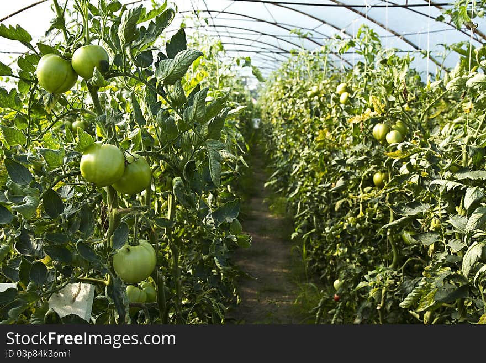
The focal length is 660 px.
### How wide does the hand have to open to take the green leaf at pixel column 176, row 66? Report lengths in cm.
I'd put it at 3.6cm.

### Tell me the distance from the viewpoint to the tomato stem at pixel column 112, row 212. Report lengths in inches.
That's 49.3in.

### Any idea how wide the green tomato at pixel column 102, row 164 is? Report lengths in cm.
The green tomato at pixel column 102, row 164: about 7.6cm.

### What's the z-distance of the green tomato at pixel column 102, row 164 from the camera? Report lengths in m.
Roughly 1.107m from the viewpoint.

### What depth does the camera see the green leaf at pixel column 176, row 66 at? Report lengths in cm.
About 115.2cm from the camera.

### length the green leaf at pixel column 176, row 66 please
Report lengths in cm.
Approximately 8.7cm.

